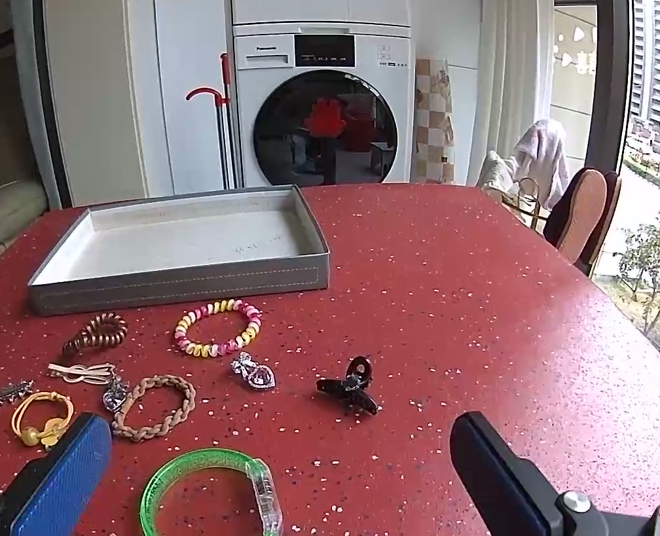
(1) camera distance: the spot at 119,507 less than the spot at 220,369?
Solution: Yes
(2) Guess how far the washing machine is from the lens. No need to be exact.
Solution: 1.29 metres
